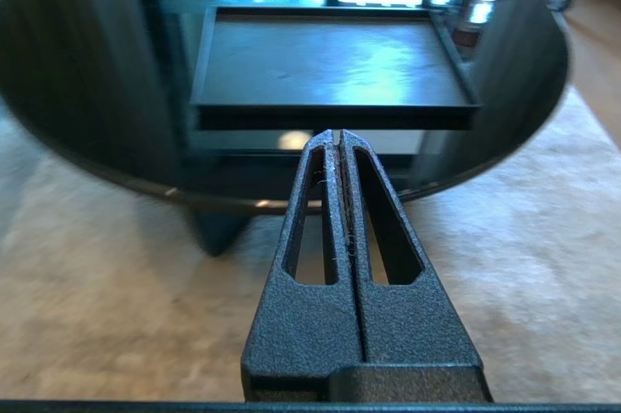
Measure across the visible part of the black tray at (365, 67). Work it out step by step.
Actual size: about 36.6 cm
Edges: (197, 68), (459, 67)
Size in the image = sqrt((459 - 197)^2 + (68 - 67)^2) = 262 px
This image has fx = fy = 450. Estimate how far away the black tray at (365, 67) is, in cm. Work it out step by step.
Distance = focal length * actual size / size in the image = 450 * 36.6 / 262 = 62.9 cm
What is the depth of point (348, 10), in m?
0.726
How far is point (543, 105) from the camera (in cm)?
59.5
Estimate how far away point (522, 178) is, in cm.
111.5
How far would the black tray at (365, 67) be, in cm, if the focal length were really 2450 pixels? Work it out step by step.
Distance = focal length * actual size / size in the image = 2450 * 36.6 / 262 = 342.3 cm
